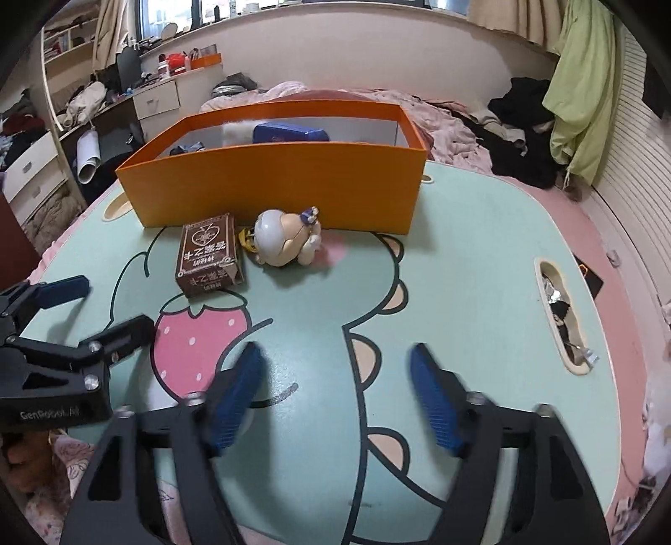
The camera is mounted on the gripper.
Is the point at column 332, row 232 nearer the camera than the point at column 323, row 439, or is it the reverse?
the point at column 323, row 439
Let me know the depth of the point at column 303, row 364.
12.2 centimeters
Where along the depth axis is the point at column 268, row 324, counting from the camera?
13.6 centimeters
Distance of the point at column 185, row 233 from the lens?
15.5 centimeters
Pick the farther one: the point at column 401, row 227 or the point at column 503, row 362.
the point at column 401, row 227
Distance of the point at column 323, row 439 relative to the point at column 185, row 233?
15.2 centimeters
